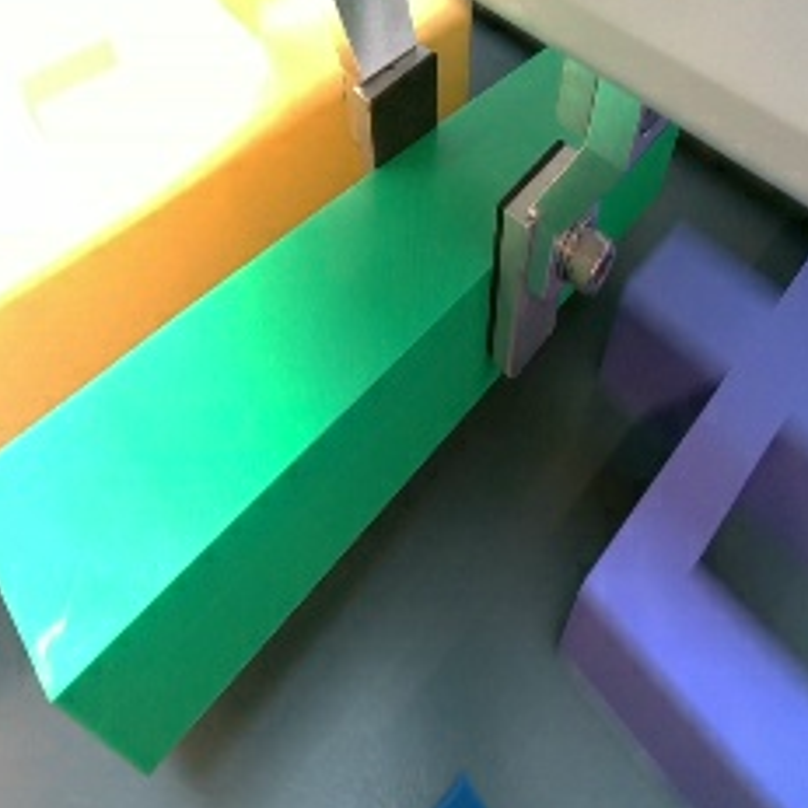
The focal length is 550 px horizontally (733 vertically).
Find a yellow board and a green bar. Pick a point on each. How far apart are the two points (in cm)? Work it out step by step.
Yellow board: pixel (145, 145), depth ≈ 14.9 cm
Green bar: pixel (152, 533), depth ≈ 9.9 cm
Difference in the image plane ≈ 7.6 cm
Depth difference = 14.9 - 9.9 = 5.0 cm
Distance = sqrt(difference in the image plane^2 + depth difference^2) = sqrt(7.6^2 + 5.0^2) = 9.1 cm
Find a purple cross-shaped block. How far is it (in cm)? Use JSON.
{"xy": [792, 428], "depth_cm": 13.4}
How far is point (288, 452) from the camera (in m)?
0.108
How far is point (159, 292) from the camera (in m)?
0.156
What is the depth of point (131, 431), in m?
0.110
